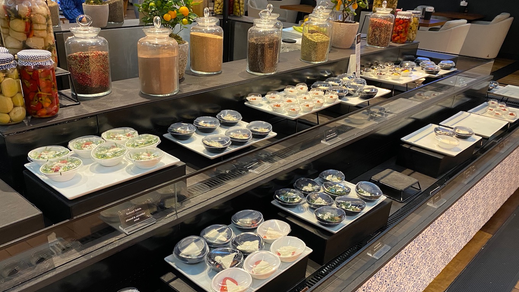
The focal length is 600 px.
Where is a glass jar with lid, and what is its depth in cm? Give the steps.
Location: (88, 59)
Edges: (80, 15), (94, 96)
Size in the image = sqrt((94 - 80)^2 + (96 - 15)^2) = 82 px
Physical size: about 26.4 cm
Distance = focal length * physical size / size in the image = 600 * 26.4 / 82 = 193.2 cm
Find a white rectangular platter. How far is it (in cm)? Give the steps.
Location: (99, 175)
Edges: (42, 181), (179, 160)
Size in the image = sqrt((179 - 42)^2 + (181 - 160)^2) = 139 px
Physical size: about 38.5 cm
Distance = focal length * physical size / size in the image = 600 * 38.5 / 139 = 166.2 cm
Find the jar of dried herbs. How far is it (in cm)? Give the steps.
Location: (263, 46)
Edges: (261, 74), (266, 11)
Size in the image = sqrt((266 - 261)^2 + (74 - 11)^2) = 63 px
Physical size: about 25.8 cm
Distance = focal length * physical size / size in the image = 600 * 25.8 / 63 = 245.7 cm
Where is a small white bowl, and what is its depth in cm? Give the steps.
Location: (231, 282)
Edges: (211, 287), (251, 278)
Size in the image = sqrt((251 - 211)^2 + (287 - 278)^2) = 41 px
Physical size: about 11.7 cm
Distance = focal length * physical size / size in the image = 600 * 11.7 / 41 = 171.2 cm
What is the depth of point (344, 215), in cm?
209.4
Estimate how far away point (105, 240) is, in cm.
159.2
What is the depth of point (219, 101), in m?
2.277
